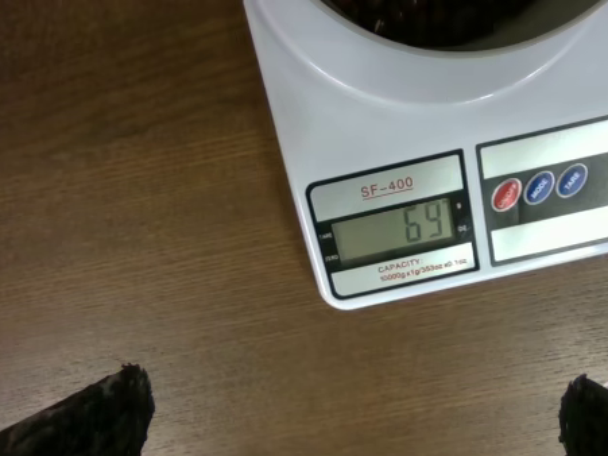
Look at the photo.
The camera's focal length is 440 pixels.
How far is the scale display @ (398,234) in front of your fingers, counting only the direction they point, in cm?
10.6 cm.
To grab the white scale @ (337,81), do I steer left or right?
Left.
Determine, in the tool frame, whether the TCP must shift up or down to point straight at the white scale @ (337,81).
Up.
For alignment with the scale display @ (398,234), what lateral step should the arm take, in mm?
Right: 15 mm.
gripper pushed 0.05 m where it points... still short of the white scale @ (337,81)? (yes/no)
Yes.
